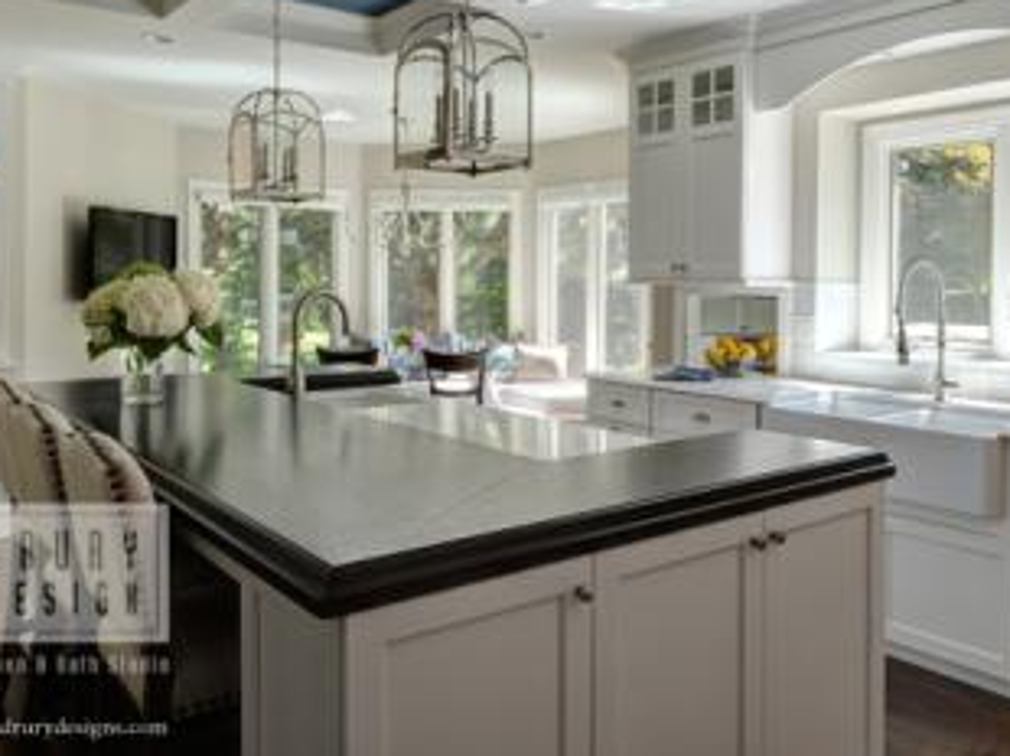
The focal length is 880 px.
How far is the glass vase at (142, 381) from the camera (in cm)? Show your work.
Opposite edges: (138, 352), (139, 406)
Physical size ~ 15.8 cm
Size in pixels = sqrt((139 - 138)**2 + (406 - 352)**2) = 54 px
Depth = focal length * physical size / size in pixels = 880 * 15.8 / 54 = 257.5 cm
